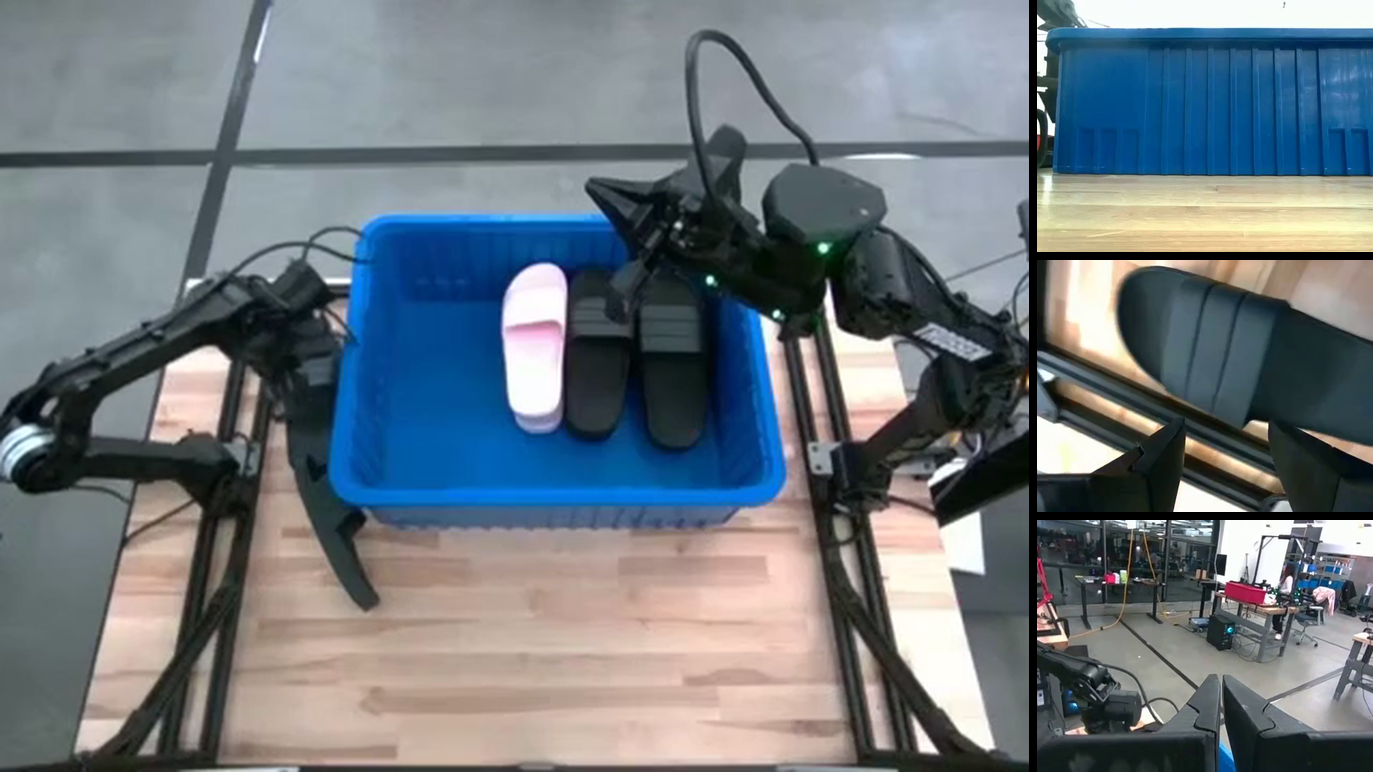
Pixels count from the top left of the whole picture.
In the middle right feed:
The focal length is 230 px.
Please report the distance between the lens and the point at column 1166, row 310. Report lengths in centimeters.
18.6
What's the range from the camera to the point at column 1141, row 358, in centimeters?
21.1
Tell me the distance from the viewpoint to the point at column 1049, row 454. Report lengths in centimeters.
27.9
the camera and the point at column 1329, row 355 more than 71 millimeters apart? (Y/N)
Y
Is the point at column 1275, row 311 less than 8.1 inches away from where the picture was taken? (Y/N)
Y
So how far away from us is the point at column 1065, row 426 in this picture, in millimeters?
252
